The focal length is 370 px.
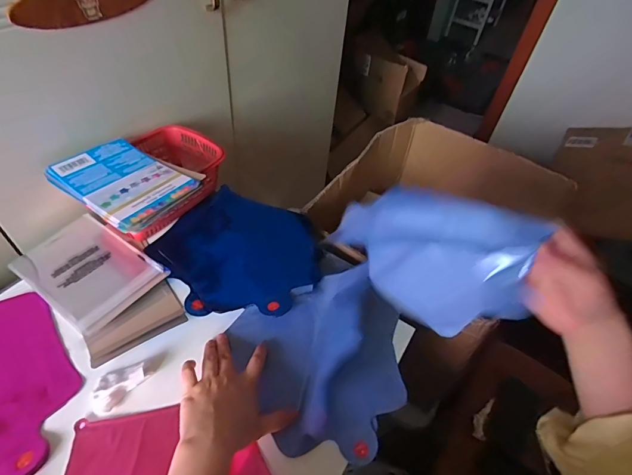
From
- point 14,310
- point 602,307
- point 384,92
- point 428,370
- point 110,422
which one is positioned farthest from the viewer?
point 384,92

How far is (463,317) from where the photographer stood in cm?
39.0

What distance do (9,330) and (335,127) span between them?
1431 millimetres

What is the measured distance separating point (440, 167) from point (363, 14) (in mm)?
1025

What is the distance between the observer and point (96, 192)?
0.500 metres

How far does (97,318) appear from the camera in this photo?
478 millimetres

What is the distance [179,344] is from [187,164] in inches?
14.13

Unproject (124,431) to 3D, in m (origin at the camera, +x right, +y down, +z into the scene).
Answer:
(-0.205, 0.207, 0.398)

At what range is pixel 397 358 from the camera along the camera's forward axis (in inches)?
19.08

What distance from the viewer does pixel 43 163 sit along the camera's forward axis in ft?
1.968

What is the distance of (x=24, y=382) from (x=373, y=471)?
38.43 inches

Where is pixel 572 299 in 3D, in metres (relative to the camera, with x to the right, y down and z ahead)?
(0.235, 0.057, 0.340)

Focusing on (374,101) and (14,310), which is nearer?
(14,310)

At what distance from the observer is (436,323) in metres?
0.406

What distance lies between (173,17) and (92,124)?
22.9 centimetres

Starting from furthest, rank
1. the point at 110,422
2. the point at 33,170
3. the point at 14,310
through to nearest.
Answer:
1. the point at 33,170
2. the point at 14,310
3. the point at 110,422

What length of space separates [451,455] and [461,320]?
48.0 centimetres

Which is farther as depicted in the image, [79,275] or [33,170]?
[33,170]

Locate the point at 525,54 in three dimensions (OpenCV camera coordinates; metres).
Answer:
(0.875, -0.763, 1.551)

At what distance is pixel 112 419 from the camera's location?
1.328 ft

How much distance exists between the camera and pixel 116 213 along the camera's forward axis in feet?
1.554

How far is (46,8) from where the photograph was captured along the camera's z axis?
0.447 meters

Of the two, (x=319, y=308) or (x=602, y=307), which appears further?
(x=319, y=308)
